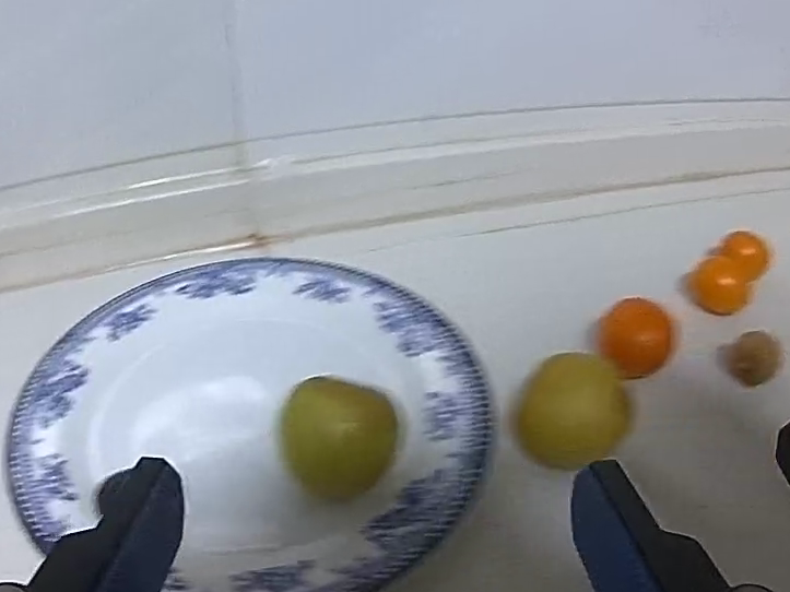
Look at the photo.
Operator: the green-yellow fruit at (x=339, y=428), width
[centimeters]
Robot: about 4.5 centimeters
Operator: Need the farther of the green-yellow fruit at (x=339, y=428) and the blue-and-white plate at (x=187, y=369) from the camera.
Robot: the blue-and-white plate
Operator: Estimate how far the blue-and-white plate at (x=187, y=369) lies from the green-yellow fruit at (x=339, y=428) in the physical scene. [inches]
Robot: about 4.3 inches
